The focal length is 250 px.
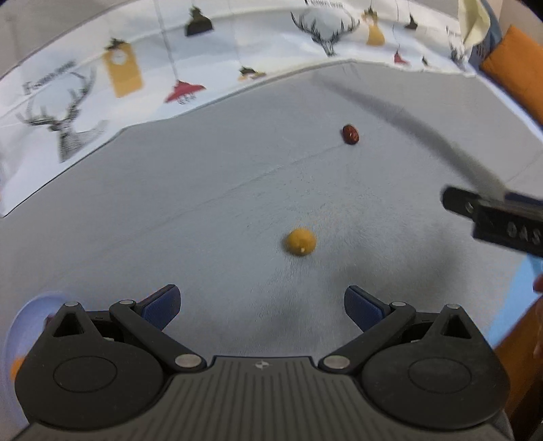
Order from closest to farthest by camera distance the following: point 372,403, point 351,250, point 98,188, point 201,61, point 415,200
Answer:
point 372,403 < point 351,250 < point 415,200 < point 98,188 < point 201,61

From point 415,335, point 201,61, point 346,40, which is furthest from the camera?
point 346,40

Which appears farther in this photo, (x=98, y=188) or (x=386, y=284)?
(x=98, y=188)

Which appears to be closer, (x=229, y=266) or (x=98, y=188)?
(x=229, y=266)

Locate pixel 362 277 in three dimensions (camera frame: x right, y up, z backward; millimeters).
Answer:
(97, -51, -232)

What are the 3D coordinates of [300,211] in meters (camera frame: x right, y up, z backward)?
(0.040, 0.016, -0.276)

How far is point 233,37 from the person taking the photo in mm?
408

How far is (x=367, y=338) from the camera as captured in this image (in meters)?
0.071

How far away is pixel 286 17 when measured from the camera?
404mm

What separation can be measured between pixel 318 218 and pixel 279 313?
4.36 inches

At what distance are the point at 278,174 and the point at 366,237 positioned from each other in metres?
0.129

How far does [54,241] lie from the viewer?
10.19 inches

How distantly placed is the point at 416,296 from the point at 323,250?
0.367ft

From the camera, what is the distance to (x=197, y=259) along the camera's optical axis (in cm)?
24.7

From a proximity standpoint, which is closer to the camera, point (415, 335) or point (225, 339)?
point (415, 335)

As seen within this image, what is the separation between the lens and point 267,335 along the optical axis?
206mm

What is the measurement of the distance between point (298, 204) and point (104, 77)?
0.452m

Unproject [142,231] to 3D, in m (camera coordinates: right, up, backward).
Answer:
(-0.140, -0.006, -0.266)

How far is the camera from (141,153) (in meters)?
0.334

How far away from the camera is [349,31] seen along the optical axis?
455mm

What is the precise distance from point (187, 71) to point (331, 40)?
34.9cm

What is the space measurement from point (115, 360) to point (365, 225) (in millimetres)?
263

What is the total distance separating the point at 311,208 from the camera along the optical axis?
27.7 centimetres
